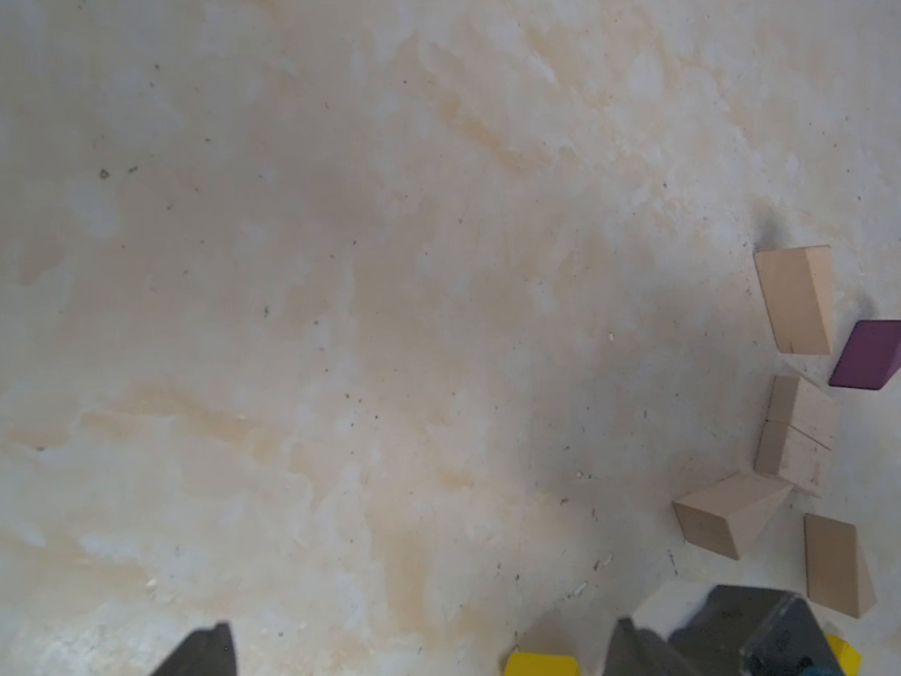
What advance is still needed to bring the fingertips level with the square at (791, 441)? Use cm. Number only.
19.6
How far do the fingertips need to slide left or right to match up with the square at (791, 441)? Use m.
right by 0.230
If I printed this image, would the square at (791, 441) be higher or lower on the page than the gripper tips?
higher
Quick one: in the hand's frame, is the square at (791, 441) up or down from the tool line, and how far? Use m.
down by 0.111
